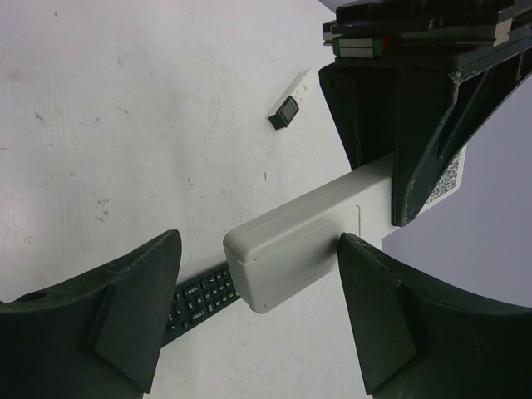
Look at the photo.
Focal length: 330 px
> State the lateral offset of the black remote @ (200, 297) with respect to the gripper tips. Use millimetres. Use signs: + is right.
-63
> Estimate the distance between the camera and the black remote @ (200, 297). Use millimetres.
340
